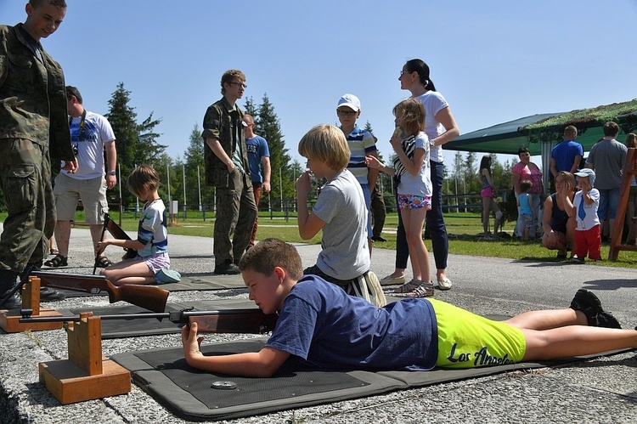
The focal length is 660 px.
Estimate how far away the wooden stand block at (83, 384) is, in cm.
258.6
